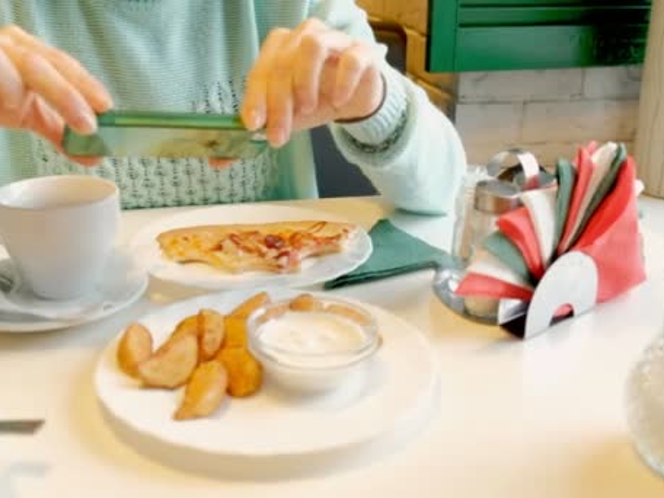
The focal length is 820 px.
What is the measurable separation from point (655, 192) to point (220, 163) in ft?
2.82

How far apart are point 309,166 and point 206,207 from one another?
0.85 ft

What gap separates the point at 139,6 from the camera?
44.5 inches

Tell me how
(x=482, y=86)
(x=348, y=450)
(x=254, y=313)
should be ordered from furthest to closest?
(x=482, y=86) → (x=254, y=313) → (x=348, y=450)

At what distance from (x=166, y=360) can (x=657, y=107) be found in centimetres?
103

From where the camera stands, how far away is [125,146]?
0.72 metres

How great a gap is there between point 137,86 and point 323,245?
1.52 ft

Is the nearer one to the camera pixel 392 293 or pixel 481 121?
pixel 392 293

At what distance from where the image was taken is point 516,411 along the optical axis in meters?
0.60

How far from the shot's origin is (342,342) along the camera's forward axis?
623 mm

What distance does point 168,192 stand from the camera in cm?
115

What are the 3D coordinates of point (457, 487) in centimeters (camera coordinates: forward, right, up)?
(52, 8, -15)

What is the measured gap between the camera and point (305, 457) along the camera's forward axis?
1.72 ft

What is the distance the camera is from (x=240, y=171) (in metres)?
1.18

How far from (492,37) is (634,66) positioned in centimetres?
30

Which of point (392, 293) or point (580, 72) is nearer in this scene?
point (392, 293)

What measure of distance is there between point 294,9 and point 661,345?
0.82 metres

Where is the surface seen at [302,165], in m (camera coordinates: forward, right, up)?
(1.22, -0.04, 0.12)

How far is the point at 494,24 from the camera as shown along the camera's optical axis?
141cm

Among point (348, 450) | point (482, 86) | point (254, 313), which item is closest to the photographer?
point (348, 450)

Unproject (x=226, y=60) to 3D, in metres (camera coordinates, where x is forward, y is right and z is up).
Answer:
(1.20, -0.15, 0.28)

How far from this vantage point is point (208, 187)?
3.84 feet

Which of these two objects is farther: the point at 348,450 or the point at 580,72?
the point at 580,72
